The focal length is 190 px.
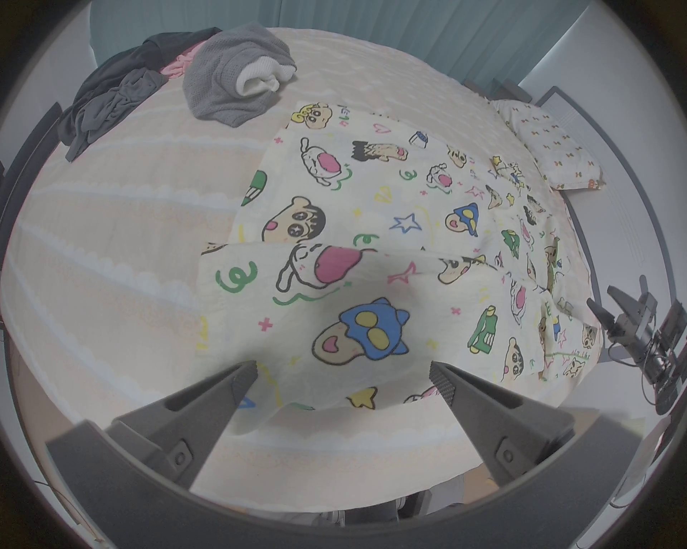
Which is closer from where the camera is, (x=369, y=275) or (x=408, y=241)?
(x=369, y=275)

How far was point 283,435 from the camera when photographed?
0.093 m

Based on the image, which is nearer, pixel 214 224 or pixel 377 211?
pixel 214 224

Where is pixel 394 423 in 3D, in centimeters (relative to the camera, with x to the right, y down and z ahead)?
(3.8, 10.8, 11.0)

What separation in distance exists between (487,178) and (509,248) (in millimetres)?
113

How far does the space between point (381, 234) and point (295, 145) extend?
0.116 m

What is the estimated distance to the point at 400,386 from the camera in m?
0.101

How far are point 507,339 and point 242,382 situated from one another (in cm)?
22.6

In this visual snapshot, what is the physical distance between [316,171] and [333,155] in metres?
0.029

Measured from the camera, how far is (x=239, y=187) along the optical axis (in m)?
0.135

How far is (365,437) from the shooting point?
4.07 inches

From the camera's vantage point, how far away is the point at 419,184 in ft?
0.576

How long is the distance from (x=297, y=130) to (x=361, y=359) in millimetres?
219

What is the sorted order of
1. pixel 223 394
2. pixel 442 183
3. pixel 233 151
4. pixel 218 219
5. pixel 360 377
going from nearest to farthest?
pixel 223 394
pixel 360 377
pixel 218 219
pixel 233 151
pixel 442 183

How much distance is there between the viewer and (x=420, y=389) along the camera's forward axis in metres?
0.100

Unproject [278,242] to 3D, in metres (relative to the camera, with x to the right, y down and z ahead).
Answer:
(-0.043, -0.022, 0.121)

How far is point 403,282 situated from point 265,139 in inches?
7.57

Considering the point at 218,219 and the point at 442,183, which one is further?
the point at 442,183

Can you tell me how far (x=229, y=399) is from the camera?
65 millimetres

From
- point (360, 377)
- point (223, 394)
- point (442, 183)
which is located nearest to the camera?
point (223, 394)

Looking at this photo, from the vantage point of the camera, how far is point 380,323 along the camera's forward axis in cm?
11.0

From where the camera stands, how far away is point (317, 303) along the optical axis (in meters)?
0.109

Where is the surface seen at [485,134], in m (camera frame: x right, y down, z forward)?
(0.386, -0.378, 0.342)
